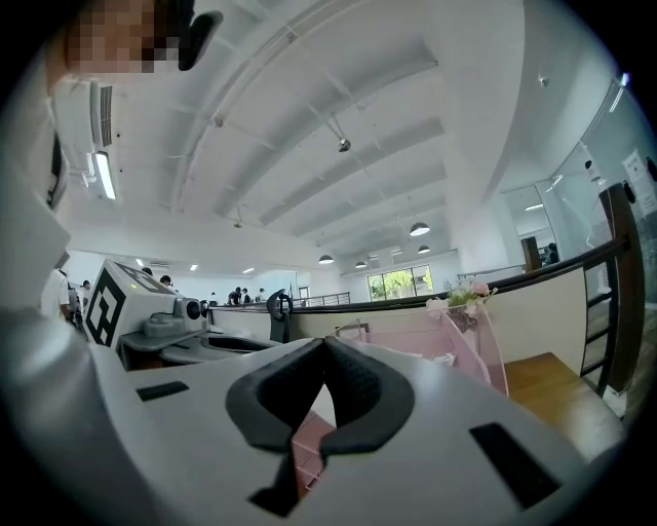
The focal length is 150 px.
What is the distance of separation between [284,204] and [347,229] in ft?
7.570

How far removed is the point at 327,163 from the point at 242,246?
11.245ft

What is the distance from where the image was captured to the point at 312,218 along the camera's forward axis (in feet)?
15.489

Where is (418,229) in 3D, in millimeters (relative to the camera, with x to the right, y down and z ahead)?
(2210, -700, 3327)

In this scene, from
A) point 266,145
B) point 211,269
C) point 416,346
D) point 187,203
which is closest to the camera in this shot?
point 416,346

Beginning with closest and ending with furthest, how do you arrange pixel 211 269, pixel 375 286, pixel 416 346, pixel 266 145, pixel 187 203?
pixel 416 346 < pixel 266 145 < pixel 187 203 < pixel 211 269 < pixel 375 286

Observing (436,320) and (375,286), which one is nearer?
(436,320)

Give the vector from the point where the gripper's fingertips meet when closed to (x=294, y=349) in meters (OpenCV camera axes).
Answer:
(-0.011, 0.000, -0.024)

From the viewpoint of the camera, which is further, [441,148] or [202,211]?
[202,211]

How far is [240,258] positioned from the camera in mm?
4456

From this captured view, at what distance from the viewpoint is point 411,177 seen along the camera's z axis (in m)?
3.252

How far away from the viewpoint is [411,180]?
3338 mm

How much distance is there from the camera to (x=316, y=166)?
2964 millimetres

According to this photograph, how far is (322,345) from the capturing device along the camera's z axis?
3.81 inches

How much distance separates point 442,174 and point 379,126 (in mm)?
2298

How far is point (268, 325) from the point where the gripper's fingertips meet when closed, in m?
1.153

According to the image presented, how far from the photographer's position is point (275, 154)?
2461mm

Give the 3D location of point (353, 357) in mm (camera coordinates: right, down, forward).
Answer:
(16, 54, 76)

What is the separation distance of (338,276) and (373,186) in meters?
3.247

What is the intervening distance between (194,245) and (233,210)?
5.221 feet

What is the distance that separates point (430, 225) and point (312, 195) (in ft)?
13.953

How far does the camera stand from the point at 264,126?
1.890 m

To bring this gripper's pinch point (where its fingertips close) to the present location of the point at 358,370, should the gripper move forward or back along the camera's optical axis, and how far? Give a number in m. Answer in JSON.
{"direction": "back", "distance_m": 0.037}

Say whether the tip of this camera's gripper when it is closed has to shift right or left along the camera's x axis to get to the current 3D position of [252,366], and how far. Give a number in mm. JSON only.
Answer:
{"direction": "left", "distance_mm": 28}

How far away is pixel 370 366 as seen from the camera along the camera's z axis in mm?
66

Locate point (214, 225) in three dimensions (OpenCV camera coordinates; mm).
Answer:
(-3233, -973, 3881)
